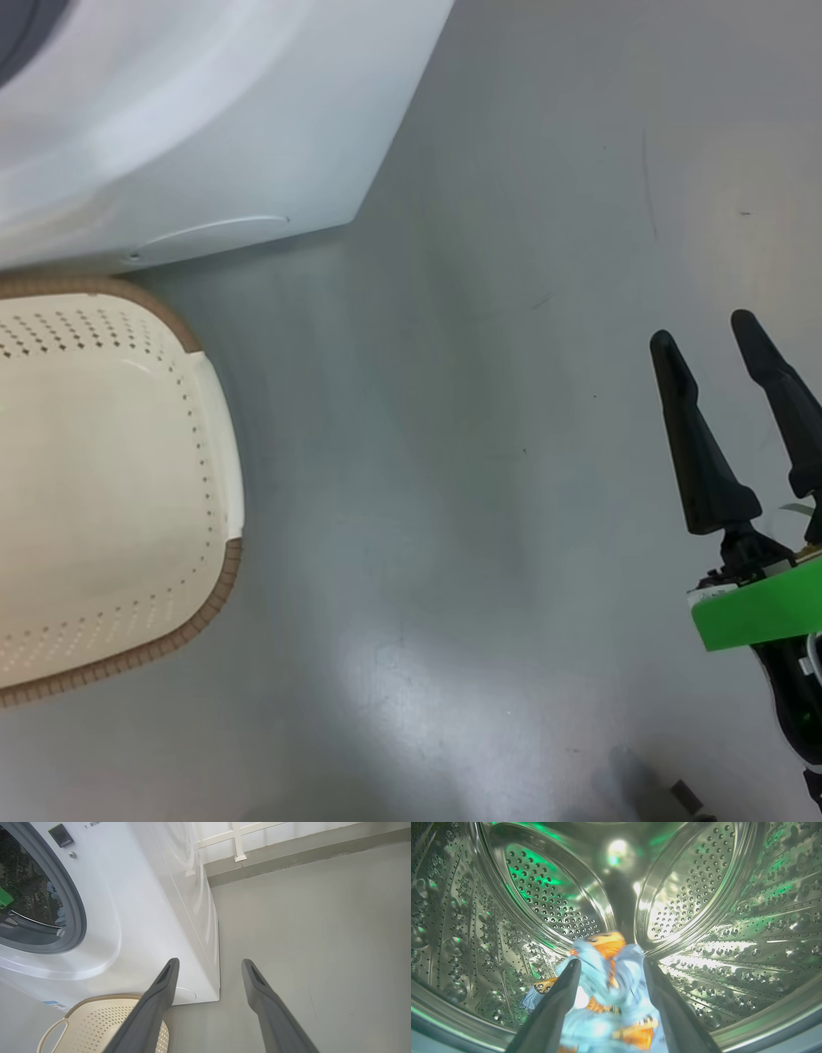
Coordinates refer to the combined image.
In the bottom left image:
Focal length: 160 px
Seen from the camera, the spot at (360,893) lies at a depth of 53.8 centimeters.
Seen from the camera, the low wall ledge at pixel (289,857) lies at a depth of 78.1 centimeters.
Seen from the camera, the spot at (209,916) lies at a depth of 47.7 centimeters.
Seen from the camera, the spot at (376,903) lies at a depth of 48.6 centimeters.
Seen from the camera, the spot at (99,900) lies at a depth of 22.9 centimeters.
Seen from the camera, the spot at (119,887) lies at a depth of 19.8 centimeters.
